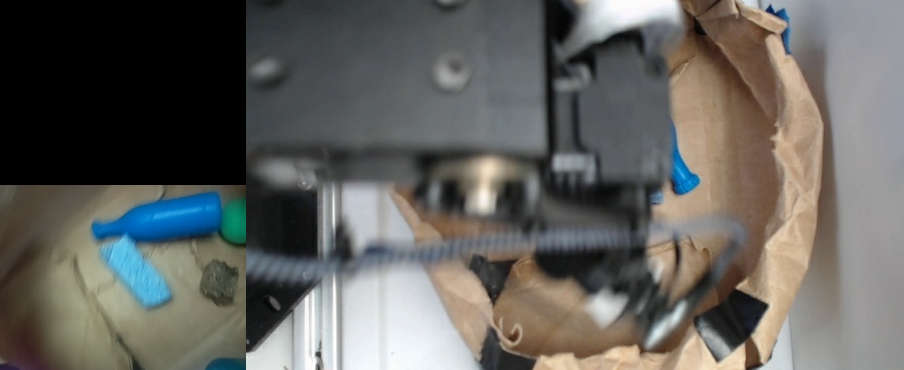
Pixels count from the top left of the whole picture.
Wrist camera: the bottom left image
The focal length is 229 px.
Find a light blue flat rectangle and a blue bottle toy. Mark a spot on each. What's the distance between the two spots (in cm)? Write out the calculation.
Light blue flat rectangle: pixel (135, 272), depth ≈ 19.3 cm
Blue bottle toy: pixel (166, 218), depth ≈ 18.5 cm
Offset across the image ≈ 5.0 cm
Depth offset = 19.3 - 18.5 = 0.8 cm
Distance = √(offset across the image² + depth offset²) = √(5.0² + 0.8²) = 5.1 cm
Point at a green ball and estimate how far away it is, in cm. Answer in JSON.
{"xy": [244, 220], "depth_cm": 18.5}
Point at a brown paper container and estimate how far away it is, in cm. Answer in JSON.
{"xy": [38, 233], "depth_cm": 21.8}
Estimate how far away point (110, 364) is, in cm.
21.4
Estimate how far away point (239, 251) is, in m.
0.207
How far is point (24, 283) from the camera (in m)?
0.223
